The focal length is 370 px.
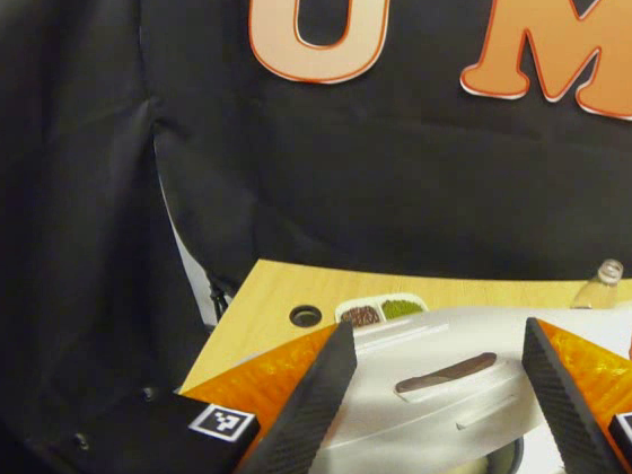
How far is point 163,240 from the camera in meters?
0.90

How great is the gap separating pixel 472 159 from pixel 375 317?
0.36 m

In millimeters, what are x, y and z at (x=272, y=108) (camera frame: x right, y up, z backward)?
(-97, 272, -661)

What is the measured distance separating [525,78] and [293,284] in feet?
1.93

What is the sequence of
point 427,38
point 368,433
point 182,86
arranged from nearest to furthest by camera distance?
point 368,433, point 427,38, point 182,86

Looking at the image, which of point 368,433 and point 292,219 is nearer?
point 368,433

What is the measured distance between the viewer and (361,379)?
0.15 metres

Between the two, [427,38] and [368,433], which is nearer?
[368,433]

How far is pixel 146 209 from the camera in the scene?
0.82m

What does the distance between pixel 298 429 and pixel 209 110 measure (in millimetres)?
762

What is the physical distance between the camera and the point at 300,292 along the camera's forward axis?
2.187ft

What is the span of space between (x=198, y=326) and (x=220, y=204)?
0.50m

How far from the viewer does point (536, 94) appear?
1.533 feet

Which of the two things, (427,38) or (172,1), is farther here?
(172,1)

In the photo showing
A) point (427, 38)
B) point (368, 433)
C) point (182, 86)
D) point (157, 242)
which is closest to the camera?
point (368, 433)

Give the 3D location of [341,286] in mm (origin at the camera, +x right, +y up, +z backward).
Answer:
(44, -104, -673)

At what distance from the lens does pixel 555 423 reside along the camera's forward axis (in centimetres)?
8.4

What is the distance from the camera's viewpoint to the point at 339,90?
59.1 centimetres

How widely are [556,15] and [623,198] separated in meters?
0.43

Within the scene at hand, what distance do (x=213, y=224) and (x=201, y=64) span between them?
1.429ft

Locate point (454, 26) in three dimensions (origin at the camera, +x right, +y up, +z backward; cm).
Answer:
(19.7, 38.0, -45.0)

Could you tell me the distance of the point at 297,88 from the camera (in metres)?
0.61

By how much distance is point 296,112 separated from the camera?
644mm
